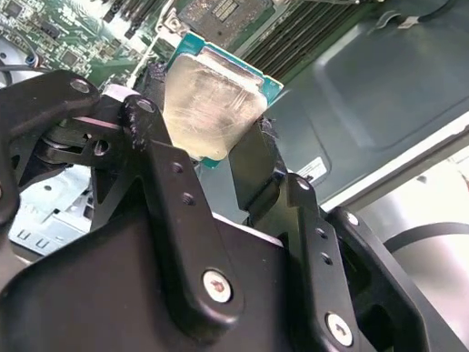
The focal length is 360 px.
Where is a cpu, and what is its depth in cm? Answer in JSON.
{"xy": [212, 102], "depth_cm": 14.4}
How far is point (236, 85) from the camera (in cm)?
14.0
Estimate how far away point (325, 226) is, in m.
0.098
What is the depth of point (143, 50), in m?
0.314
